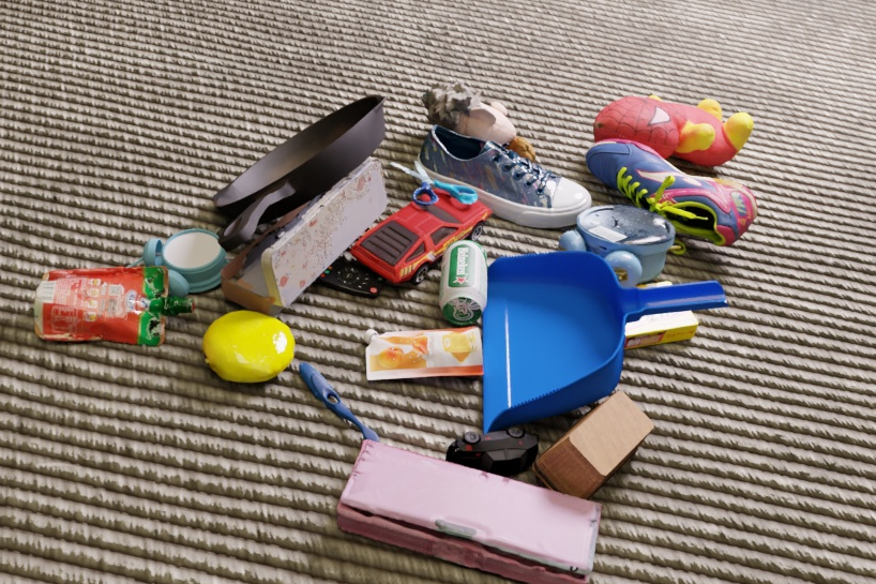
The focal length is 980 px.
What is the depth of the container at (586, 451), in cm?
94.5
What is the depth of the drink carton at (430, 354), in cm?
103.9
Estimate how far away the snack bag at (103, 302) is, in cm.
101.6
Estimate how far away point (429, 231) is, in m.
1.140
